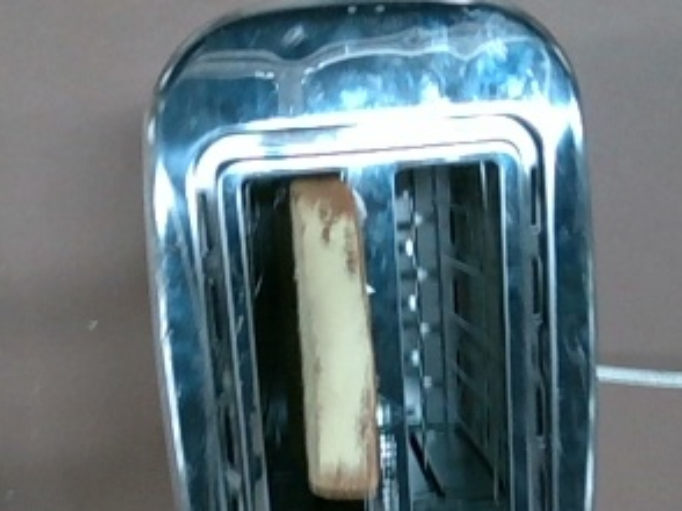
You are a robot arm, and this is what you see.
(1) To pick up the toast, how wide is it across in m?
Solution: 0.023m
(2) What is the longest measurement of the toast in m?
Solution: 0.107m
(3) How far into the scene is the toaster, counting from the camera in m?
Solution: 0.295m
